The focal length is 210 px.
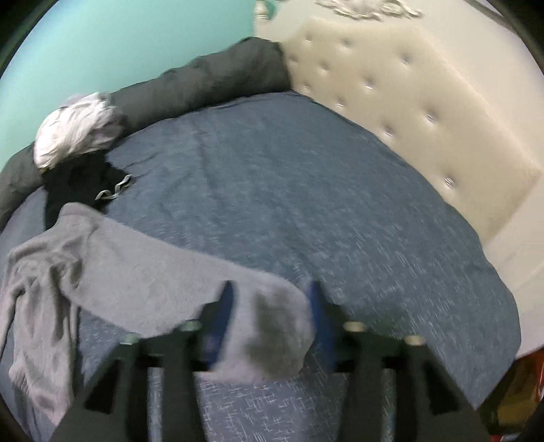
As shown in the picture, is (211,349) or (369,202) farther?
(369,202)

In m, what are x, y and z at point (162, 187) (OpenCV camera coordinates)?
(-0.246, -0.099, 0.412)

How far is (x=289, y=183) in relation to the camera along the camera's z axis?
375 millimetres

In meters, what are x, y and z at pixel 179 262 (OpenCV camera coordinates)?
(-0.143, 0.047, 0.295)

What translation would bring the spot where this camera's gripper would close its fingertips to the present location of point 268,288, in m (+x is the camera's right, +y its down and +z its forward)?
(-0.006, 0.035, 0.125)

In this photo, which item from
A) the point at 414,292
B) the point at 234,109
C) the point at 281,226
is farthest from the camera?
the point at 234,109

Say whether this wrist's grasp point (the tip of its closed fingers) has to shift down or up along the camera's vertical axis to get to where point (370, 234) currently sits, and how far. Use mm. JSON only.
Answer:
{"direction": "up", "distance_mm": 32}

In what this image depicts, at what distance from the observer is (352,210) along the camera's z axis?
0.316 meters

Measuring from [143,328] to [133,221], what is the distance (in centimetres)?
22.2

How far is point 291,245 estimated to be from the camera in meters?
0.293

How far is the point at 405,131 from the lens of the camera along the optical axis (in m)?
0.341

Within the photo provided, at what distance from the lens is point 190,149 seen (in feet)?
1.639

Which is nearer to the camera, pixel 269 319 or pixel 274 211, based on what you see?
pixel 269 319

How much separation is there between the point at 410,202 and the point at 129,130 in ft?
2.980

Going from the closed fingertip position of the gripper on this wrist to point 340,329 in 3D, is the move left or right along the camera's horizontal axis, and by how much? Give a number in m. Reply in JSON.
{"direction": "right", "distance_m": 0.027}

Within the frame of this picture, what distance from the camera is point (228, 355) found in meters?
0.205

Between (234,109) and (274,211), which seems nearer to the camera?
(274,211)

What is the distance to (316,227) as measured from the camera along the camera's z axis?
30.7 centimetres

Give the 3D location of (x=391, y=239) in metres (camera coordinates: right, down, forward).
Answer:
(0.175, 0.011, 0.273)

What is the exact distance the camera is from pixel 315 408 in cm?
16.2

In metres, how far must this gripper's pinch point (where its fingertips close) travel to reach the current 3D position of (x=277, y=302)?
0.122

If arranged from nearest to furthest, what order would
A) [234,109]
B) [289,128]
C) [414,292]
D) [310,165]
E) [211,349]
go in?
1. [211,349]
2. [414,292]
3. [310,165]
4. [289,128]
5. [234,109]

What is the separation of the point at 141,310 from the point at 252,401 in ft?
0.655

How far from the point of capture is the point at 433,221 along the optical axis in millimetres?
276

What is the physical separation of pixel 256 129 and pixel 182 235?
0.362 m

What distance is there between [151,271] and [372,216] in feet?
1.181

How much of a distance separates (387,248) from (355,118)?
0.388 meters
